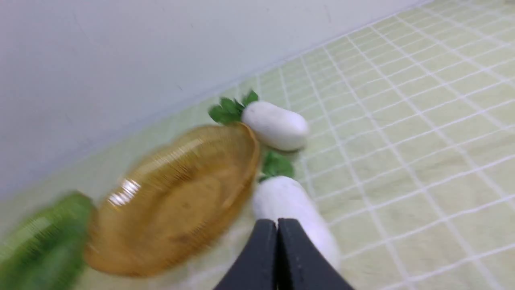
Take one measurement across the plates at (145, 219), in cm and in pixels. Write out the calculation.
Physical size ≈ 24.2 cm
Opposite edges: (84, 257), (259, 152)
Apparent size = √((259 − 84)² + (257 − 152)²) = 204 px
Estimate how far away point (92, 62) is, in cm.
75.4
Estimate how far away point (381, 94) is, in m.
0.494
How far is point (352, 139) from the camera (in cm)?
43.9
